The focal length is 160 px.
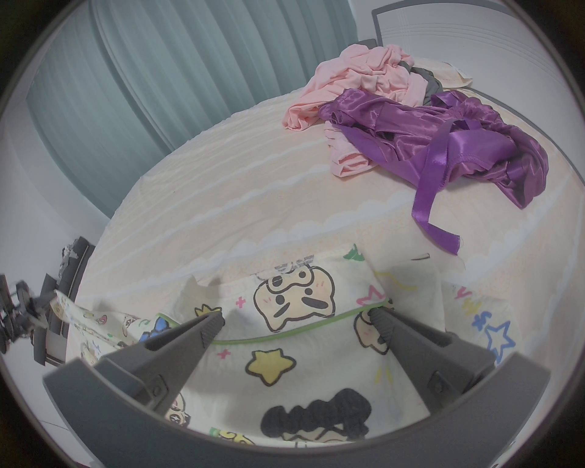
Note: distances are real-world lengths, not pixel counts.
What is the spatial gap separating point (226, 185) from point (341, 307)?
0.216 meters

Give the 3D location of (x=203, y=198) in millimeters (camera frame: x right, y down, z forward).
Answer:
(-137, -56, 222)

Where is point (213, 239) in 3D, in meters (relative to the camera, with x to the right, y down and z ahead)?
(-0.084, 0.005, 0.157)

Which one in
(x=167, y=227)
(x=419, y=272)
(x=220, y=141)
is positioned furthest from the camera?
(x=220, y=141)

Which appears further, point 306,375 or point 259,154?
point 259,154

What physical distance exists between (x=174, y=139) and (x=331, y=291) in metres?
1.608

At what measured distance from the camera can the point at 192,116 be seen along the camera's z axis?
0.922 m

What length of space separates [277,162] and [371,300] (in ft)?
0.657

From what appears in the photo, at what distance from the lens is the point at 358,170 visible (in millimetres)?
141

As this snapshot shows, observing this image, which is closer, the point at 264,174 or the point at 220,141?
the point at 264,174

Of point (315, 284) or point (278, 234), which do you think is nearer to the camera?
point (315, 284)

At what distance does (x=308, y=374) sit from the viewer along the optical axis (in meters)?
0.063

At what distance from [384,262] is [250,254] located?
0.333 feet

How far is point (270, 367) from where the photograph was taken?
70 millimetres

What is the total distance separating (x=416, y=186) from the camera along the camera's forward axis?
107mm

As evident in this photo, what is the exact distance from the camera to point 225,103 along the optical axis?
913 millimetres

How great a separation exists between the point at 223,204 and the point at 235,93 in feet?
4.100

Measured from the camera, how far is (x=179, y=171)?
0.395 meters

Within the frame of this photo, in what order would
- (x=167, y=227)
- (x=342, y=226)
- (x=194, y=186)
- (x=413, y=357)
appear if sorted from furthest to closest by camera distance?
(x=194, y=186)
(x=167, y=227)
(x=342, y=226)
(x=413, y=357)

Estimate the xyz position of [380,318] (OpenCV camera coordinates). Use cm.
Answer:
(4.8, 4.5, 7.2)

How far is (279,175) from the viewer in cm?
18.6

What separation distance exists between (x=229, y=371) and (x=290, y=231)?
0.110m

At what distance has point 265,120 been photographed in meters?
0.391
